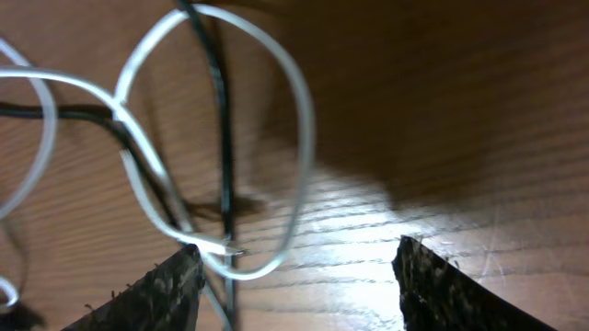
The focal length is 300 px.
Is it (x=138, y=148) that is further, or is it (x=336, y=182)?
(x=138, y=148)

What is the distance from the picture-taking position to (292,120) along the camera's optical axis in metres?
0.110

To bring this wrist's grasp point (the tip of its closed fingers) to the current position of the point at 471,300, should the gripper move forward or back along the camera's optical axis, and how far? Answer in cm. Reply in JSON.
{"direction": "back", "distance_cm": 3.1}

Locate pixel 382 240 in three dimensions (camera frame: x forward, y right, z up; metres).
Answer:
(0.113, 0.034, -0.029)

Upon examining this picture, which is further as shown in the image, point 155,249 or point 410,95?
point 155,249

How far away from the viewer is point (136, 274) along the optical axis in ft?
0.505

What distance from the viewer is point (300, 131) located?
11.1 cm

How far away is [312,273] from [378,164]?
0.179 ft

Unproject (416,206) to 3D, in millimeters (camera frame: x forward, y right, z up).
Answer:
(107, 45, -15)

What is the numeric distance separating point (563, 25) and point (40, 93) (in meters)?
0.201

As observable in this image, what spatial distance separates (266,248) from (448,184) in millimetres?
76

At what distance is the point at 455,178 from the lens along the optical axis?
101mm

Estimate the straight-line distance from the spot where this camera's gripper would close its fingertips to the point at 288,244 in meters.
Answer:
0.030

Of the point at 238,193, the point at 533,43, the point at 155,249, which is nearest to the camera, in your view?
the point at 533,43

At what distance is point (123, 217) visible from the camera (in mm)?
146

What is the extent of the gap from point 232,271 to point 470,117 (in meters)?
0.114

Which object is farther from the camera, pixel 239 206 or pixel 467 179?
pixel 239 206

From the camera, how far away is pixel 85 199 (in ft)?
0.490

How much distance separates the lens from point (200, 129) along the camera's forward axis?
0.122m

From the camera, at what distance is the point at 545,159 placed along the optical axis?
0.302 feet

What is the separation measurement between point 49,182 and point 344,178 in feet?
0.497

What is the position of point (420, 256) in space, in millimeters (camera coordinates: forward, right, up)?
(86, 37, -27)

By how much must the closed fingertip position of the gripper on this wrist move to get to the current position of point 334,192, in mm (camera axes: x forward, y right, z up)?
(19, 16, 24)

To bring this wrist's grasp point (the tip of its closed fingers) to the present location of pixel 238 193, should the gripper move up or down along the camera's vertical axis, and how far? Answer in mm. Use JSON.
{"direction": "up", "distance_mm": 23}

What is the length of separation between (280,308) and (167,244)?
6.1 centimetres

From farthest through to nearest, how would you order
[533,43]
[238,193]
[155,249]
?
1. [155,249]
2. [238,193]
3. [533,43]

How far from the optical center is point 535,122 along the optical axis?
90 mm
